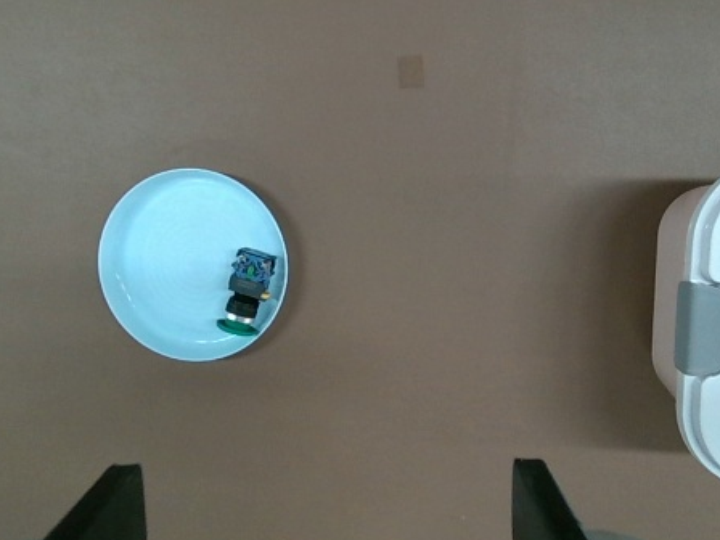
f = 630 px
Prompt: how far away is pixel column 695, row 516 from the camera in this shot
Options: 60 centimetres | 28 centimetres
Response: 60 centimetres

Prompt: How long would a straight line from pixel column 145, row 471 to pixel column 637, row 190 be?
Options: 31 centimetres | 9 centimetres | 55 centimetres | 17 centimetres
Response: 55 centimetres

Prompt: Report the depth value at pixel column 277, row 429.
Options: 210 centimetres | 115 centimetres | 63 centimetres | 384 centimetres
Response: 63 centimetres

